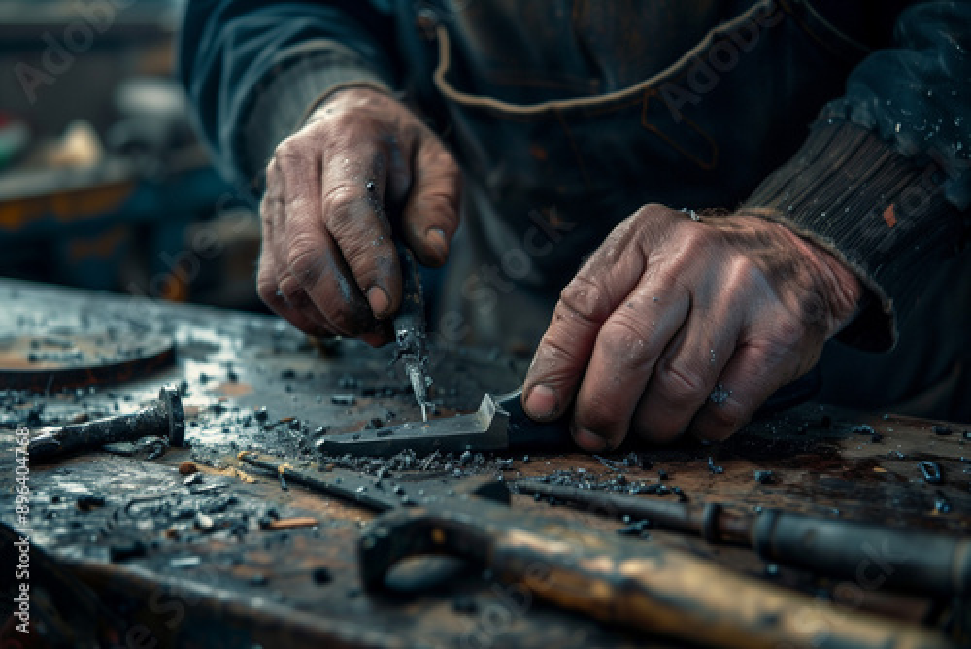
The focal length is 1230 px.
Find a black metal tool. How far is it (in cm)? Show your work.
Position in the image: (459, 432)
Edges: (317, 445), (566, 424)
Size in pixels = sqrt((566 - 317)^2 + (445 - 424)^2) = 250 px
Physical size ≈ 9.4 cm
Distance = focal length * physical size / size in pixels = 1230 * 9.4 / 250 = 46.2 cm
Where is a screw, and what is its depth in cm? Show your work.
Position in the image: (117, 428)
Edges: (30, 447), (183, 412)
Size in pixels = sqrt((183 - 30)^2 + (447 - 412)^2) = 157 px
Physical size ≈ 6.1 cm
Distance = focal length * physical size / size in pixels = 1230 * 6.1 / 157 = 47.8 cm
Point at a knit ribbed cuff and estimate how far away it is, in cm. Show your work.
Position in the image: (865, 220)
Edges: (810, 135), (917, 302)
Size in pixels = sqrt((917 - 810)^2 + (302 - 135)^2) = 198 px
Physical size ≈ 8.0 cm
Distance = focal length * physical size / size in pixels = 1230 * 8.0 / 198 = 49.7 cm
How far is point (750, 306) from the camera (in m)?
0.46
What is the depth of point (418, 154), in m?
0.57
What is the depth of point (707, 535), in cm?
39.3
